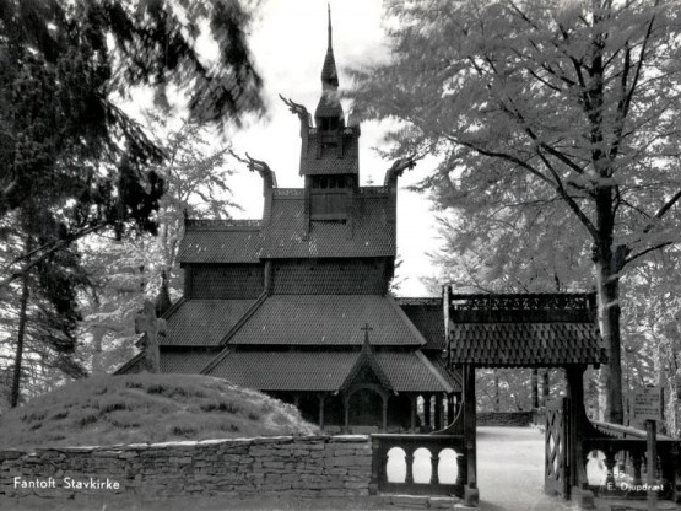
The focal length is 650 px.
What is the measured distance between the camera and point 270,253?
2746cm

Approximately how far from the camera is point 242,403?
13.2 m

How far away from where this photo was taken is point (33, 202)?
7.15 m

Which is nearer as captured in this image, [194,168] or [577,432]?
[577,432]

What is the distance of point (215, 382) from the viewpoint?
14.2 meters

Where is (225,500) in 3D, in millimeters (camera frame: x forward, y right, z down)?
(9679, -1704, 3617)

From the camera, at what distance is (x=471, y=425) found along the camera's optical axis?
31.0 ft

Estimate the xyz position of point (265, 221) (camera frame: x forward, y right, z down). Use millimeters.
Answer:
(29170, -3333, -1503)

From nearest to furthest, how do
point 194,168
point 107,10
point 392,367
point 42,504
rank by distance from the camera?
point 107,10 < point 42,504 < point 392,367 < point 194,168

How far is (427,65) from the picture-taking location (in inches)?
396

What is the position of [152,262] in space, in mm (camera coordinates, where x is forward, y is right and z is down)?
(29949, -8573, 309)

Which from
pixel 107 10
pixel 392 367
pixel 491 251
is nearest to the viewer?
pixel 107 10

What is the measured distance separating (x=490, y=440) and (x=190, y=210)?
17.4 m

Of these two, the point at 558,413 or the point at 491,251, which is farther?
the point at 491,251

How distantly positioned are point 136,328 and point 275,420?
16.5 feet

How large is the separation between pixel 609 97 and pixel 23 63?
8546mm

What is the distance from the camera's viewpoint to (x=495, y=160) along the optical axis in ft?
38.4

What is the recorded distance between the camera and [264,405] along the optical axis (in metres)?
13.6

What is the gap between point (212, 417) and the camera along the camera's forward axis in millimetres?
12028

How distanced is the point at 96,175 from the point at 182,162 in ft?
70.4

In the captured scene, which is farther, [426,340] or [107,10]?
[426,340]

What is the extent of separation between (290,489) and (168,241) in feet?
74.8

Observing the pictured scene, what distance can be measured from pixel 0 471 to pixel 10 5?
6.77 meters
